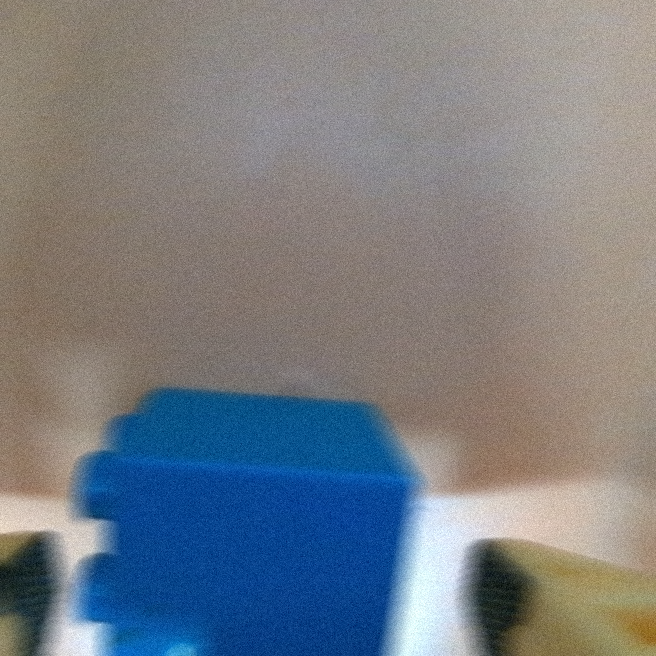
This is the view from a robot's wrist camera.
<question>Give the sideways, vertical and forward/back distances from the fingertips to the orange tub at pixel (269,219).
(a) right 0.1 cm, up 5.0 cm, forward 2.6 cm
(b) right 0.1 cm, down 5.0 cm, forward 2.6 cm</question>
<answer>a</answer>
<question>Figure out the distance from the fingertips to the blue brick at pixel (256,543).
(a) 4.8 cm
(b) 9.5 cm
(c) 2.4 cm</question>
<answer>c</answer>
